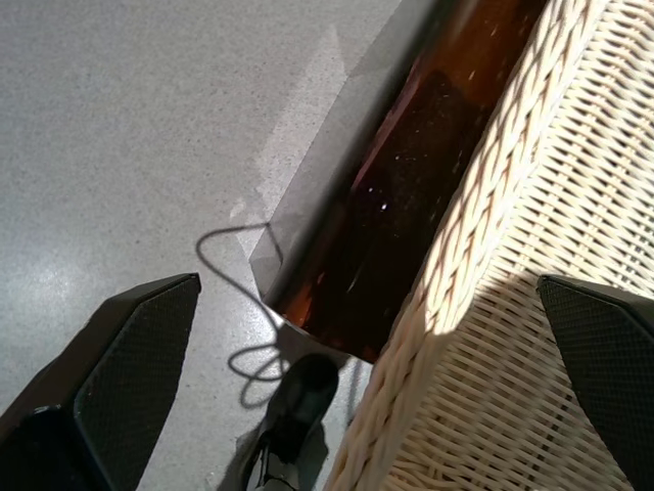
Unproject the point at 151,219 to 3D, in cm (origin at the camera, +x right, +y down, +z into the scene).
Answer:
(-22.2, -3.9, 51.4)

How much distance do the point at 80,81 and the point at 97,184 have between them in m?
0.138

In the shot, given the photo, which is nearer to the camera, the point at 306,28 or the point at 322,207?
the point at 322,207

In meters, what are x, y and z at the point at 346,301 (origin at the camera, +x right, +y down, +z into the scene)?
(0.010, 0.022, 0.171)

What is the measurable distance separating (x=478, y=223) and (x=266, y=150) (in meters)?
0.438

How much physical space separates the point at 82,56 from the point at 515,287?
59.0 cm

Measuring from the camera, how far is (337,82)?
53.1 centimetres

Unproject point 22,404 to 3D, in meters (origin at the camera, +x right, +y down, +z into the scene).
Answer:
(-0.046, 0.024, 0.060)

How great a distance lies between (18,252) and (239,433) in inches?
14.48

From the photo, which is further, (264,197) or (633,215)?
(264,197)

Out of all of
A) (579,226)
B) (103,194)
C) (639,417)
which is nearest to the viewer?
(639,417)

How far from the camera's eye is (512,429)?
0.177 metres

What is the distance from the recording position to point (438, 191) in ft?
0.560

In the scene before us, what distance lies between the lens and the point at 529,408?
0.178 metres

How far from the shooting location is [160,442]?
506 millimetres

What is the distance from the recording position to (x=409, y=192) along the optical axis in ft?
0.565

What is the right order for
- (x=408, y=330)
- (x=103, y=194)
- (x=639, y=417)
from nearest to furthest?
(x=639, y=417), (x=408, y=330), (x=103, y=194)

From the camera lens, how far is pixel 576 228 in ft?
0.580

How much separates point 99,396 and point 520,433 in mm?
178

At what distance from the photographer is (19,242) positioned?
509 mm

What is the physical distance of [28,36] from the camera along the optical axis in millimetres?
514

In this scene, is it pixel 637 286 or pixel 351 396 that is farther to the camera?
pixel 351 396

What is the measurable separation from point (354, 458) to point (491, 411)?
0.084m
